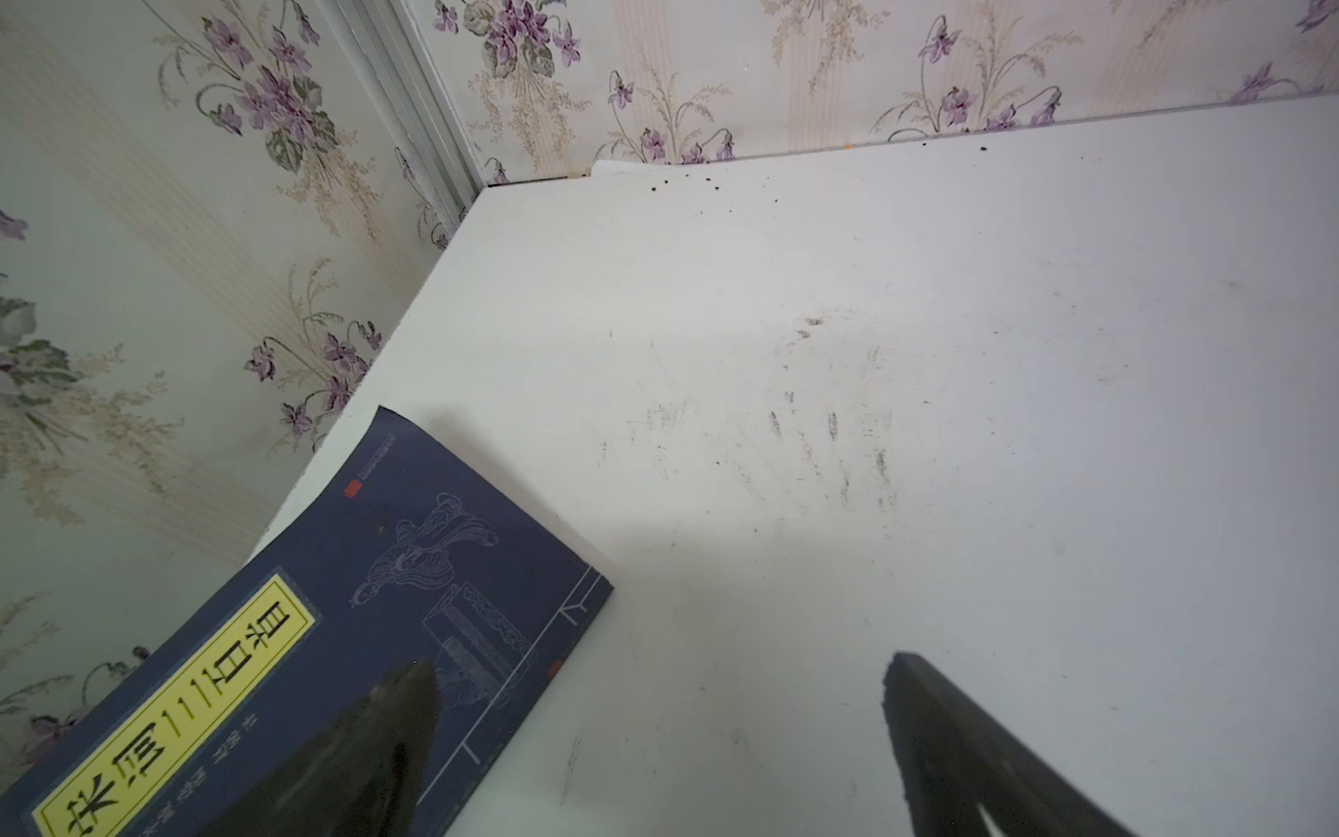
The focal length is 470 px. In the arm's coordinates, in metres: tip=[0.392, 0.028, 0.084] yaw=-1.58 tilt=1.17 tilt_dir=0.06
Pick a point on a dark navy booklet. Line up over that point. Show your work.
Dark navy booklet: at (362, 615)
Going straight down, the gripper lands at: (704, 735)
Gap right in the image ≈ -0.128 m
Gap up in the image ≈ 0.039 m
Image right, in the arm's axes = (cos(yaw), sin(yaw)) = (cos(-1.58), sin(-1.58)) = (-0.009, -1.000)
Image up, in the arm's axes = (-sin(yaw), cos(yaw)) = (1.000, -0.009)
Move = gap right × image right + gap up × image up = -0.128 × (-0.009, -1.000) + 0.039 × (1.000, -0.009) = (0.040, 0.128) m
Target = tip + move = (0.392, 0.028) + (0.040, 0.128) = (0.432, 0.156) m
Distance to move = √(0.040² + 0.128²) = 0.134 m
Already lined up (within 0.02 m)? 0.134 ≥ 0.02, so no
